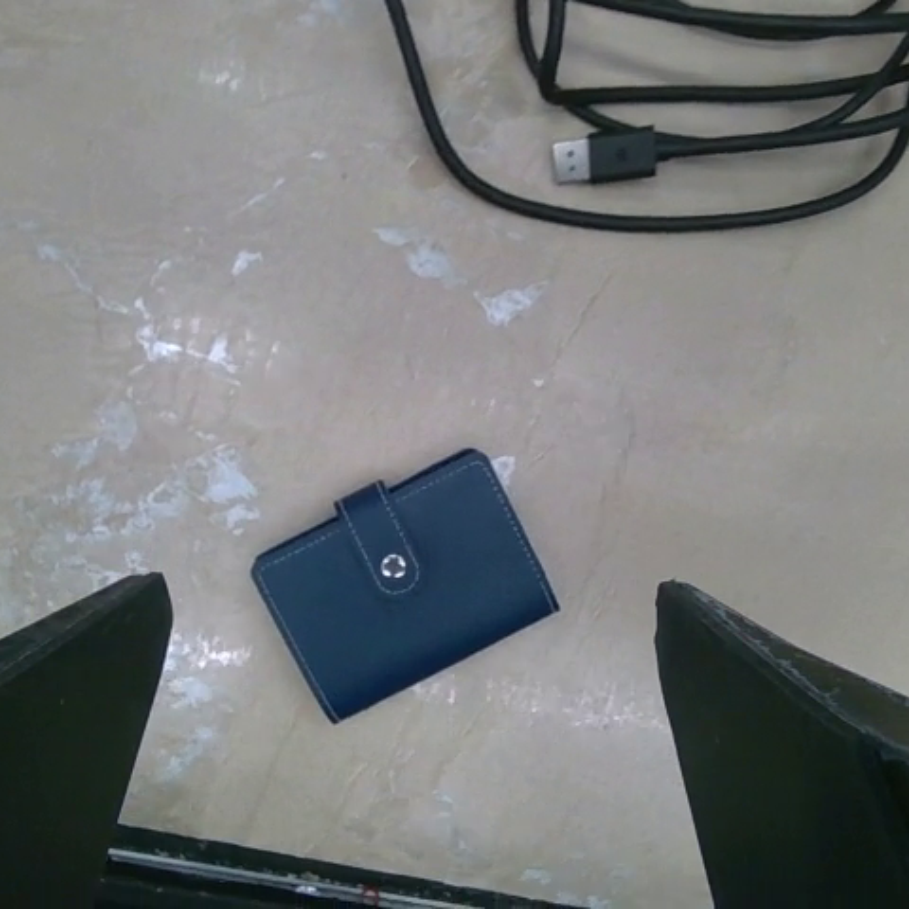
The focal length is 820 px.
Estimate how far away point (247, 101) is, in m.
0.321
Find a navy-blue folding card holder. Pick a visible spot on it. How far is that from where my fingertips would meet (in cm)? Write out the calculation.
Where the fingertips would meet: at (408, 595), depth ≈ 14.8 cm
Navy-blue folding card holder: at (408, 582), depth ≈ 31.9 cm
Ahead = object depth − fingertip depth = 31.9 − 14.8 = 17.1 cm
Right of the fingertips ≈ -0.9 cm
Down from the fingertips ≈ 2.3 cm
Distance = √(ahead² + right² + down²) = √(17.1² + (-0.9)² + 2.3²) = 17.3 cm
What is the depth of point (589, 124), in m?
0.333
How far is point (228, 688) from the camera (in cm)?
33.8
